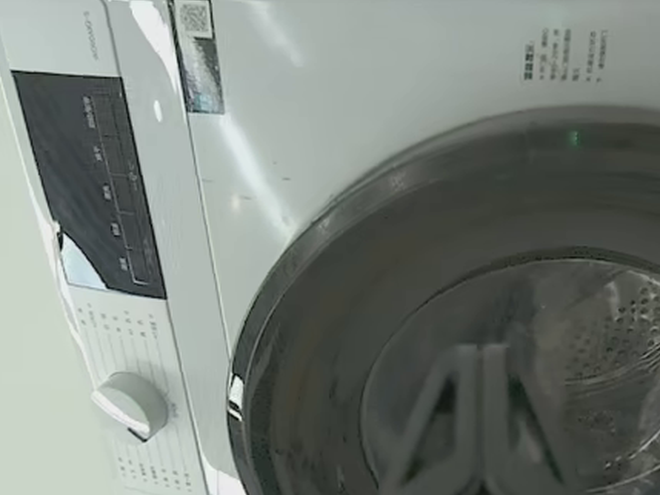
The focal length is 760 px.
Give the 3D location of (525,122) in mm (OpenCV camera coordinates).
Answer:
(106, -70, 414)

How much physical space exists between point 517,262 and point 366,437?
18.6cm

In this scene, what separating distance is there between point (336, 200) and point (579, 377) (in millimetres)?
232

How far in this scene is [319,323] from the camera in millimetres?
489

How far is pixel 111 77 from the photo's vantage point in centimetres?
49.7

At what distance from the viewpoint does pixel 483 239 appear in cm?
44.8

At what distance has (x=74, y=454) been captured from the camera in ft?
4.711

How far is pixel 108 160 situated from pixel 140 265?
73 mm

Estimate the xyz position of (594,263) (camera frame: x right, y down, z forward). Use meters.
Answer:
(0.177, 0.009, 0.493)

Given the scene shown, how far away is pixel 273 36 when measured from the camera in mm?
457

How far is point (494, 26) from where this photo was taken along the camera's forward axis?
1.399 feet

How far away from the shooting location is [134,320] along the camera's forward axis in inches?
22.64

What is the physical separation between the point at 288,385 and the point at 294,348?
0.102 ft

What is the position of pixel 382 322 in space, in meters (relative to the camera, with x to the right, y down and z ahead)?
(0.034, 0.048, 0.495)

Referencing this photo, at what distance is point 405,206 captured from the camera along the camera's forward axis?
43.3 cm

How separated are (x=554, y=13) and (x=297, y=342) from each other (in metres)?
0.251

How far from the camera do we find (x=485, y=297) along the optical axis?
50.8 centimetres

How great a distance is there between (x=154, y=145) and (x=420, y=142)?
0.166 meters

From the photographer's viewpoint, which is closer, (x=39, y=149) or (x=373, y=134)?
(x=373, y=134)
